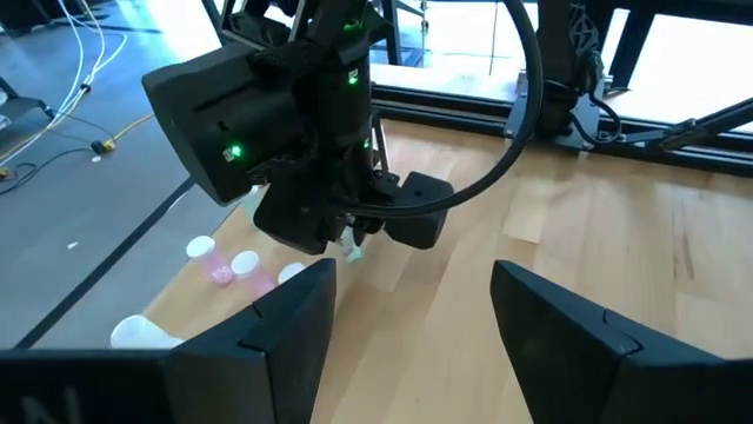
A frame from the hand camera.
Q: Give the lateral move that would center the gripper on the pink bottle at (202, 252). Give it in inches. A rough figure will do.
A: left 7 inches
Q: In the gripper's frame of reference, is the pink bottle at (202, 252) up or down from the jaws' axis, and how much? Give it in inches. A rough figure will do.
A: down 4 inches
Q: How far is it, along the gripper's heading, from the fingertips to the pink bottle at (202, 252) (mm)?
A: about 250 millimeters
